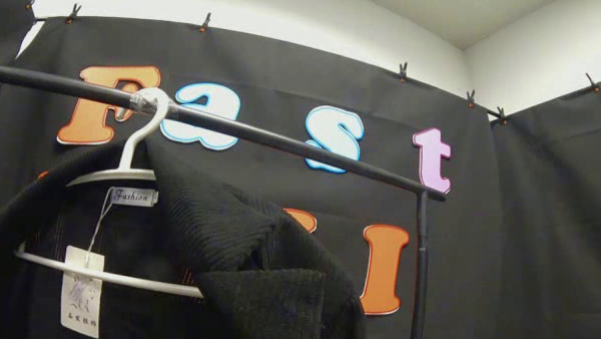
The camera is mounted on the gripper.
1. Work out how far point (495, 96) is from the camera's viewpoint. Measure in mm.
1890
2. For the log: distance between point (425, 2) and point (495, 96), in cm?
93.2
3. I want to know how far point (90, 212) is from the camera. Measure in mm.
245
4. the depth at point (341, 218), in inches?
36.1
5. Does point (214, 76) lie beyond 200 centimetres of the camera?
no
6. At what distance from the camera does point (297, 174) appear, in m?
0.925
